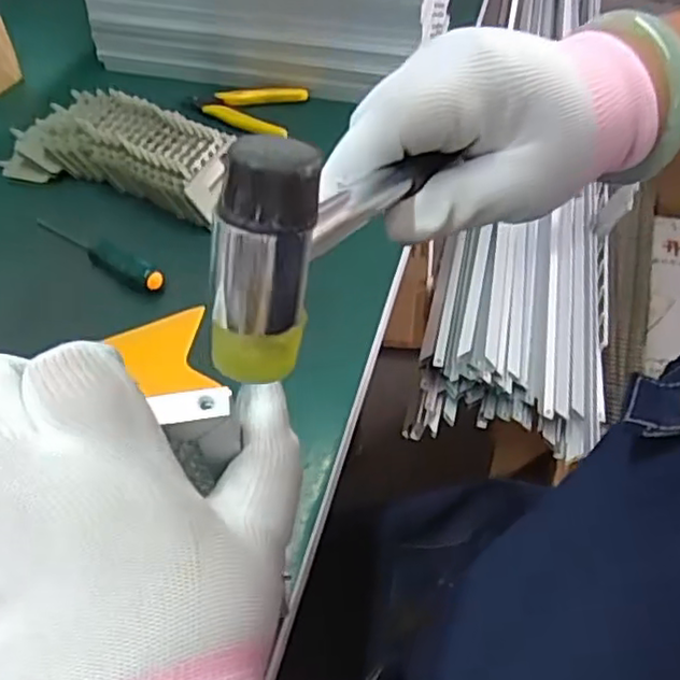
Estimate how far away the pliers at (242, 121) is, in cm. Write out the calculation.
Edge pixels: (195, 100), (303, 102)
Physical size across the line of sight ≈ 10.6 cm
Size in pixels = √((303 − 195)² + (102 − 100)²) = 108 px
Focal length ≈ 700 px
Distance from the camera = focal length × physical size / size in pixels = 700 × 10.6 / 108 = 68.7 cm
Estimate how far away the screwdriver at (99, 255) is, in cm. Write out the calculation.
Edge pixels: (36, 221), (164, 288)
Physical size across the line of sight ≈ 10.9 cm
Size in pixels = √((164 − 36)² + (288 − 221)²) = 144 px
Distance from the camera = focal length × physical size / size in pixels = 700 × 10.9 / 144 = 53.0 cm
